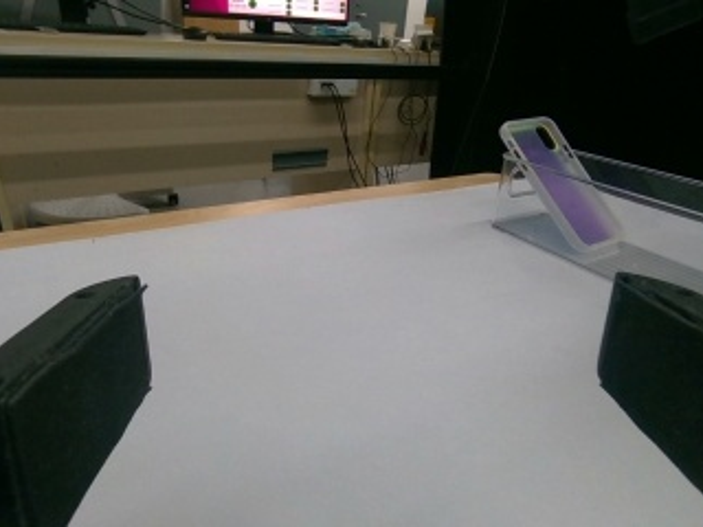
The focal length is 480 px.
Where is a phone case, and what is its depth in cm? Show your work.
Position in the image: (530, 137)
Edge pixels: (521, 120), (605, 251)
Size in the image = sqrt((605 - 521)^2 + (251 - 120)^2) = 156 px
Real size ≈ 15.0 cm
Depth = focal length * real size / size in the image = 480 * 15.0 / 156 = 46.2 cm
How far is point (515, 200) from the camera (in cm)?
46.0
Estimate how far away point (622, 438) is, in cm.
22.6
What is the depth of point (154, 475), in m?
0.193
